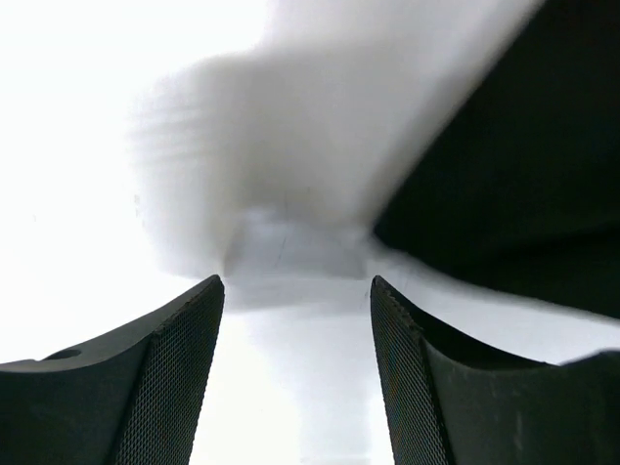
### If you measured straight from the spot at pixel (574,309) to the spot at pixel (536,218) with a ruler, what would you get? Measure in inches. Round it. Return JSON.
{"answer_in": 2}

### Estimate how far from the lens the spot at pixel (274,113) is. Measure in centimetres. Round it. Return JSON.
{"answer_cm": 12}

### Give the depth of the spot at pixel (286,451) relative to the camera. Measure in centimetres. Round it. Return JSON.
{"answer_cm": 24}

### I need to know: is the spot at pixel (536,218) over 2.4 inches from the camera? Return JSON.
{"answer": true}

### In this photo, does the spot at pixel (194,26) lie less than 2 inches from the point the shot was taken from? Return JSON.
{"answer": false}

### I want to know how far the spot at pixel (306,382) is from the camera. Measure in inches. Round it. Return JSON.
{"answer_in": 8}

